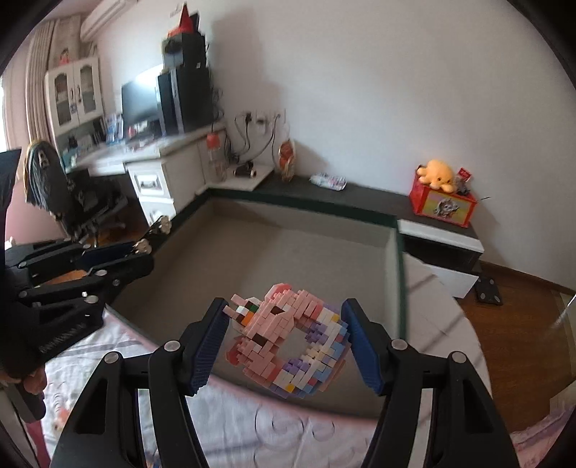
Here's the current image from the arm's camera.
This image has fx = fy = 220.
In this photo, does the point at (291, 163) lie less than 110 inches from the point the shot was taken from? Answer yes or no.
yes
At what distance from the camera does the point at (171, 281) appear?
9.7 inches
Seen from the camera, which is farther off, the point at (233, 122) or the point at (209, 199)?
the point at (233, 122)
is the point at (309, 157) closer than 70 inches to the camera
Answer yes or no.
yes
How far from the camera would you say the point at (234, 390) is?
6.3 inches
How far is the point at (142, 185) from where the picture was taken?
36.1 inches
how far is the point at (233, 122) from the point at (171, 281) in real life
46.1 inches
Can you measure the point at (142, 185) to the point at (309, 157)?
35.4 inches
